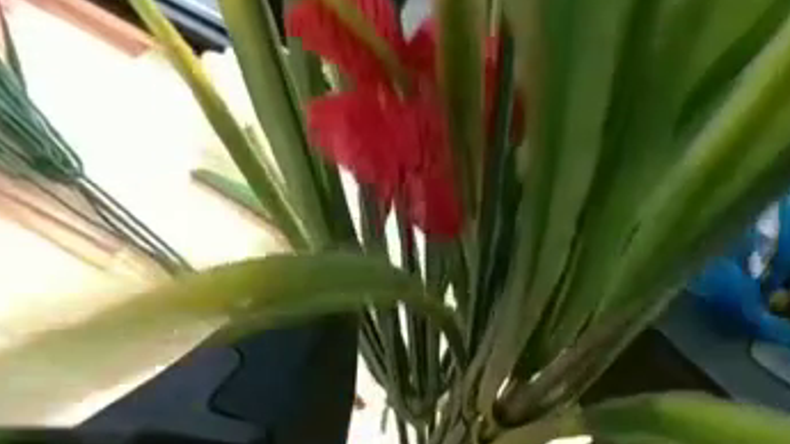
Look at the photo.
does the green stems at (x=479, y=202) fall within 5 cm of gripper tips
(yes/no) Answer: yes
